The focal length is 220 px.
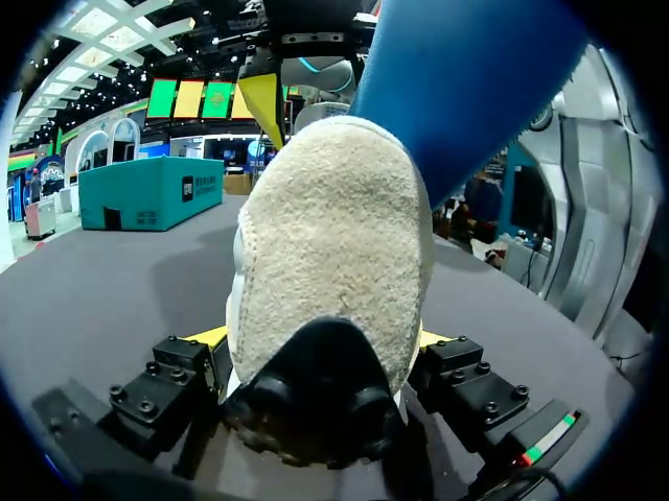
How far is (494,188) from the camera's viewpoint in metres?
2.738

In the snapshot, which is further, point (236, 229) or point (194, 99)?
point (194, 99)

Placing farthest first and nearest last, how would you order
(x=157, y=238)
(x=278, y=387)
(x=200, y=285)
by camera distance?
(x=157, y=238) > (x=200, y=285) > (x=278, y=387)

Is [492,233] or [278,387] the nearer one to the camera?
[278,387]

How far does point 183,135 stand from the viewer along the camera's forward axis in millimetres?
4106

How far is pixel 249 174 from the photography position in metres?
3.290

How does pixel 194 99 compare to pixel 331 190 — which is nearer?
pixel 331 190

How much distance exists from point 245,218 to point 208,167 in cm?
56.6

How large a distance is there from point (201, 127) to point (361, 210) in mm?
5887

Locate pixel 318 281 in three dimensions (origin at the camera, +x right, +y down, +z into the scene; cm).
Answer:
(-0.2, 0.9, 5.9)

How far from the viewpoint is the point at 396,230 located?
63 millimetres

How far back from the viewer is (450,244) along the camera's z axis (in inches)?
18.07

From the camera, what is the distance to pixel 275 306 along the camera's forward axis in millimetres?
59

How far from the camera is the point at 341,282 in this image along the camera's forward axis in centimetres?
5.9

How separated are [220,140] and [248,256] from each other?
517.6 centimetres

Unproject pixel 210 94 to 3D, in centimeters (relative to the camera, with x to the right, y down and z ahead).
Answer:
(-285.2, -381.7, 393.0)

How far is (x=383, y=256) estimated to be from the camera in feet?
0.200

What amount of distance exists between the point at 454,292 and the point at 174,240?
16.19 inches

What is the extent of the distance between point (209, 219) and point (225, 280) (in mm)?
293

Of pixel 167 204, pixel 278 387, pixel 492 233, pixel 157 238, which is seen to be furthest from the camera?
pixel 492 233

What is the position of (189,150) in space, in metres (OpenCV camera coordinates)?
(-3.241, -2.327, 4.171)

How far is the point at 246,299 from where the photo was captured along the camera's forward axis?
6.1 cm

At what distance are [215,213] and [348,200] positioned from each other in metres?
0.533
